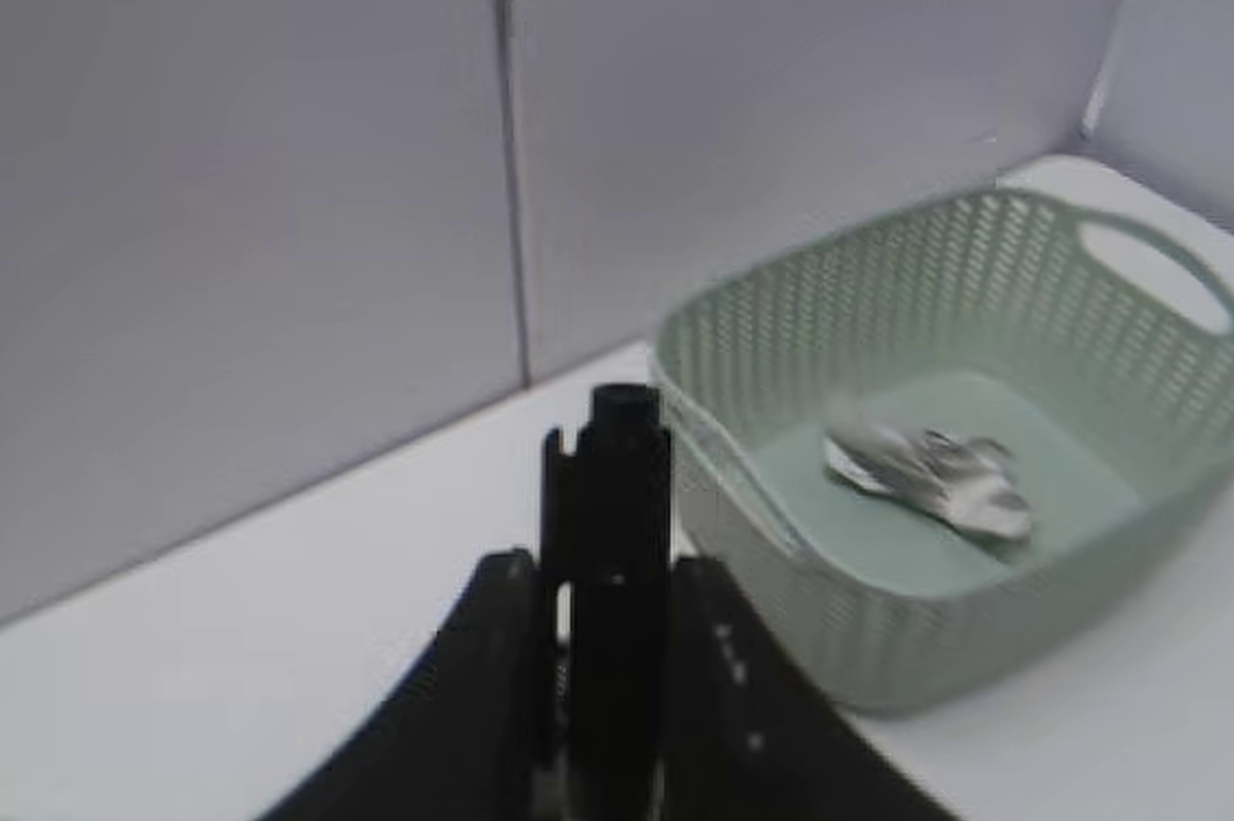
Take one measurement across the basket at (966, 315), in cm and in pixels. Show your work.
Real span: about 17.9 cm
Edge pixels: (872, 223), (1075, 629)
Span in pixels = sqrt((1075 - 872)^2 + (629 - 223)^2) = 454 px
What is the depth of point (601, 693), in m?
0.108
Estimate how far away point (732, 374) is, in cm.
45.6
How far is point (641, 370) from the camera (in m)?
0.521
